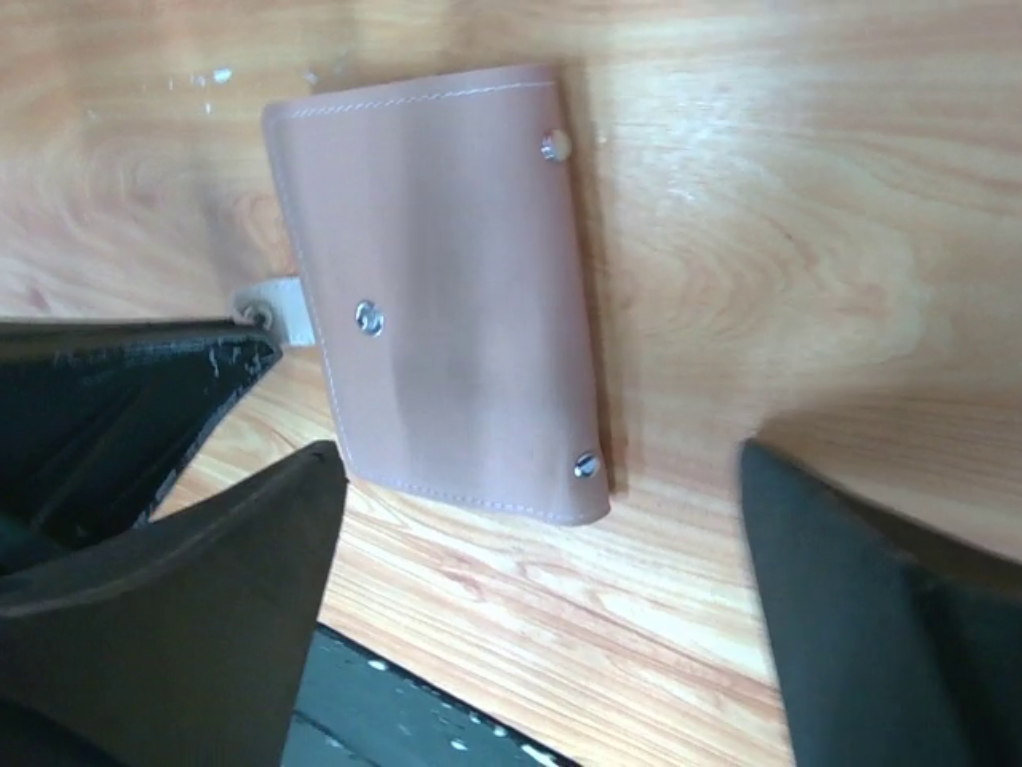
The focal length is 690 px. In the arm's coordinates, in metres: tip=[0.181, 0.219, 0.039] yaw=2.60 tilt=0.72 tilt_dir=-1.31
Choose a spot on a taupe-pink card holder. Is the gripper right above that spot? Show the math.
Taupe-pink card holder: pixel (420, 163)
Going straight down, the gripper lands at: (550, 434)
Offset right in the picture ≈ -0.032 m
Offset up in the picture ≈ 0.060 m
Picture right, in the arm's axes = (cos(yaw), sin(yaw)) = (cos(2.60), sin(2.60)) = (-0.857, 0.516)
Picture up, in the arm's axes = (-sin(yaw), cos(yaw)) = (-0.516, -0.857)
Move = offset right * picture right + offset up * picture up = -0.032 * (-0.857, 0.516) + 0.060 * (-0.516, -0.857) = (-0.004, -0.068) m
New position = tip + move = (0.181, 0.219) + (-0.004, -0.068) = (0.177, 0.151) m
Distance to move = sqrt((-0.004)^2 + (-0.068)^2) = 0.068 m
Lined up (within 0.02 m)? 0.068 >= 0.02, so no
